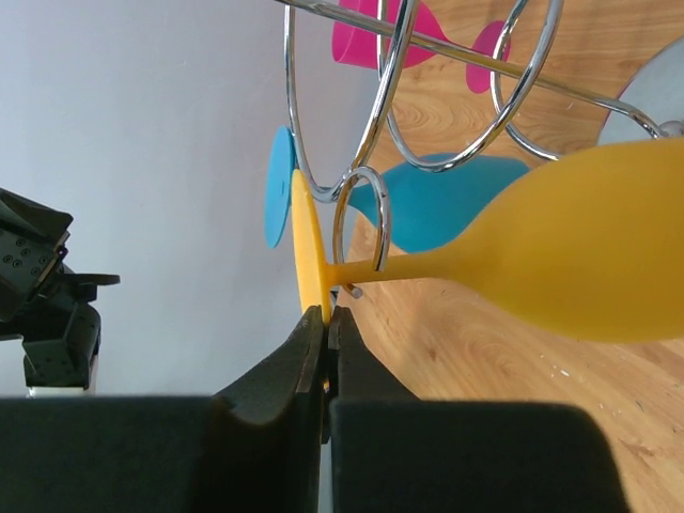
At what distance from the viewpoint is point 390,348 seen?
2.115 feet

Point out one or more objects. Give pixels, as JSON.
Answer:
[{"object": "rack", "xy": [385, 211]}, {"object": "yellow glass", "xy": [637, 235]}]

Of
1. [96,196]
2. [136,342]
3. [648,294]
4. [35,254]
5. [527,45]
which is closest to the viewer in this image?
[648,294]

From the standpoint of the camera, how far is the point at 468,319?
48.2cm

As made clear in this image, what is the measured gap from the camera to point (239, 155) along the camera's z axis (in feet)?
2.584

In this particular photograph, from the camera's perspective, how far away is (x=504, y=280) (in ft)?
0.470

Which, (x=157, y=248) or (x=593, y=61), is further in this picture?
(x=157, y=248)

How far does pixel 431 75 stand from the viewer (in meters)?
0.613

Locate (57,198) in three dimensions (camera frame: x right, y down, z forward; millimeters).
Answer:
(-454, -93, 734)

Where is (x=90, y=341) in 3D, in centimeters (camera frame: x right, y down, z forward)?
(-25.6, 8.6, 46.9)

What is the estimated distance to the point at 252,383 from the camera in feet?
0.276

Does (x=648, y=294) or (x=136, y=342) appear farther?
(x=136, y=342)

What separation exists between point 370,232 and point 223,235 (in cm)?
27.0

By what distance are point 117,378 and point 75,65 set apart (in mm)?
554

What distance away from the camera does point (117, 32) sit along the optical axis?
2.205 feet

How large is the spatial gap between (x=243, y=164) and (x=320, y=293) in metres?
0.699

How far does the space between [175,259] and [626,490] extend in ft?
2.398

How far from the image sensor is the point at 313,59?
761 millimetres
